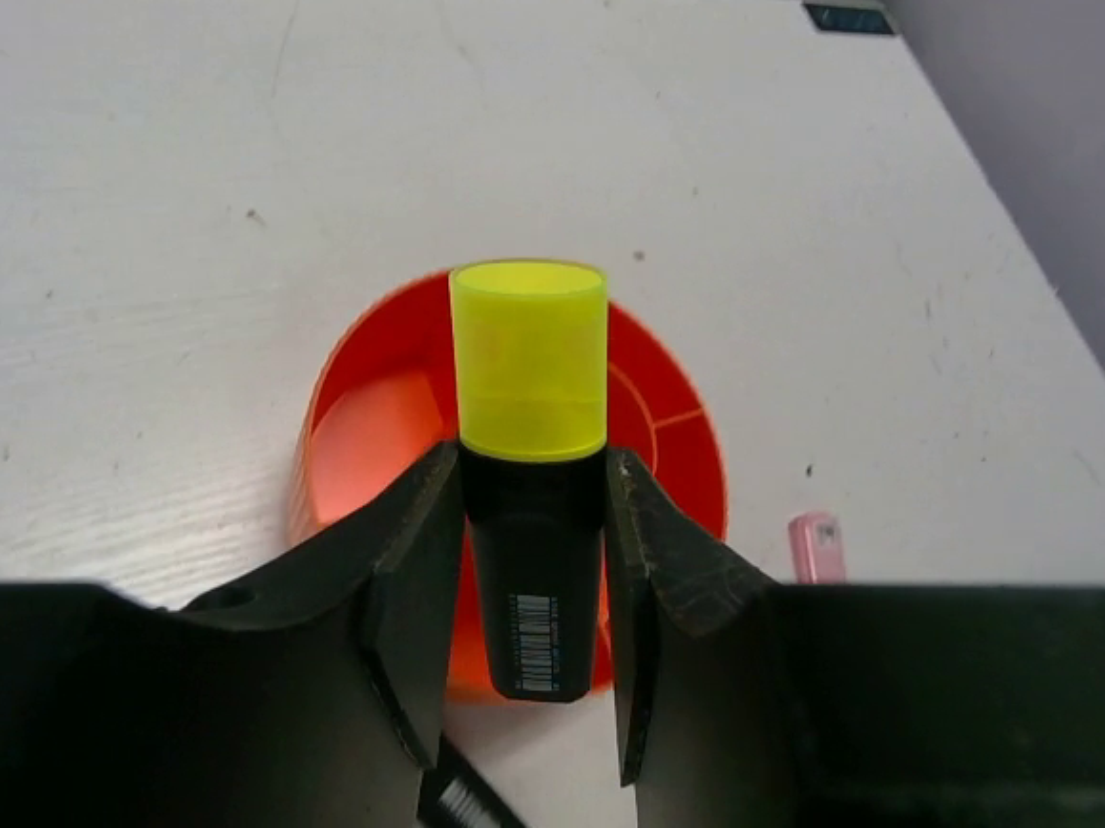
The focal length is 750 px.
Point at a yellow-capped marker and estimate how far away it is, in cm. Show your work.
Pixel: (527, 313)
Edges: (529, 260), (529, 460)
Size in the image = 460 - 260 = 200 px
Actual size ≈ 3.4 cm
Distance = focal length * actual size / size in the image = 750 * 3.4 / 200 = 12.8 cm
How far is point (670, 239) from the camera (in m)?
0.448
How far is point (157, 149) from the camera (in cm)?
33.7
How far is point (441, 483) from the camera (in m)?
0.120
